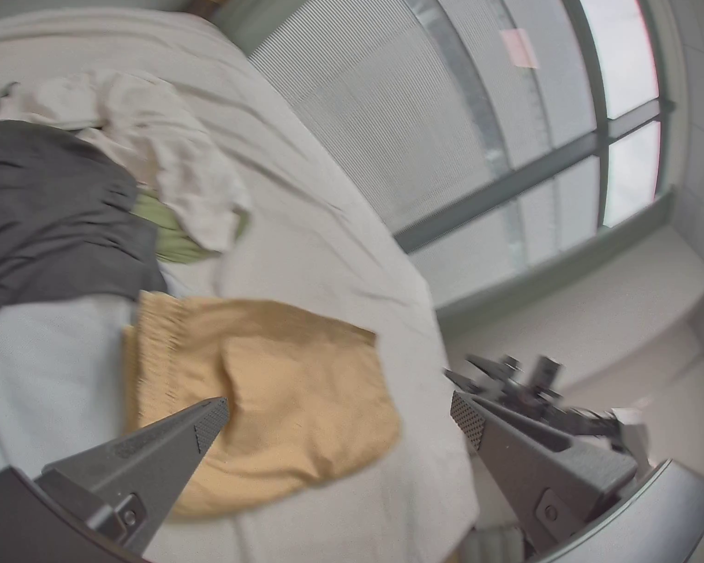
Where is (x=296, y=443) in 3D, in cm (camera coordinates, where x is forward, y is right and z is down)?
(24.2, -6.2, 19.1)

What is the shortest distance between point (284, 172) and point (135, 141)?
376 millimetres

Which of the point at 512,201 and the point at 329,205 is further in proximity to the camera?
the point at 512,201

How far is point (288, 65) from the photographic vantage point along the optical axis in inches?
31.45

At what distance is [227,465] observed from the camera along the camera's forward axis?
0.156 metres

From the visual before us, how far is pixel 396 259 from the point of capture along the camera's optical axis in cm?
117.3

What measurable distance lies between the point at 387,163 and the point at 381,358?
103.3 cm

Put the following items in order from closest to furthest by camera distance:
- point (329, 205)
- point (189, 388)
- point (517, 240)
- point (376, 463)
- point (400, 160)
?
point (189, 388) → point (376, 463) → point (329, 205) → point (400, 160) → point (517, 240)

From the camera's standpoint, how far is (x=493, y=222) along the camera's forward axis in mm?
1409

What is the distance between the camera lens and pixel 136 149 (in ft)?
0.578

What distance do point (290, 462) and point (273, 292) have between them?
23.1cm

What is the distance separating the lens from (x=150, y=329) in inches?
5.15

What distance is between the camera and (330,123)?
1.015 m

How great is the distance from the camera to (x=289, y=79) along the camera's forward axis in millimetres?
844

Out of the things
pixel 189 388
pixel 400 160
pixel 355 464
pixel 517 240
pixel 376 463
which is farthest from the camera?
pixel 517 240

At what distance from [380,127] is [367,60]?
32.9cm

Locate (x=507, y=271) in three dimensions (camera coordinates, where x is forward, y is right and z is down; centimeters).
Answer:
(171.2, 123.0, -7.8)

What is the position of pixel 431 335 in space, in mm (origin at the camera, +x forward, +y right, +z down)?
(1180, 408, 274)

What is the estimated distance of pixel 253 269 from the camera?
332 mm

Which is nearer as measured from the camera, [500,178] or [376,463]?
[376,463]

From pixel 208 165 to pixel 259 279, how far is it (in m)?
0.176

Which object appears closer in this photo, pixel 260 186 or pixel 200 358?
pixel 200 358

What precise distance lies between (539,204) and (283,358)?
1.785m
